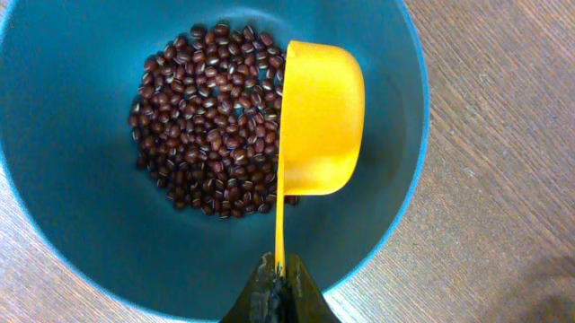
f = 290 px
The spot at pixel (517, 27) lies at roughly 8.1 inches from the camera.
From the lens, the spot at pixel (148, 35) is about 6.3 inches away.
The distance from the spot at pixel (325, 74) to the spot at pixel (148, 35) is 4.3 inches.
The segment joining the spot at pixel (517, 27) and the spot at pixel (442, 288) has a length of 8.0 inches.
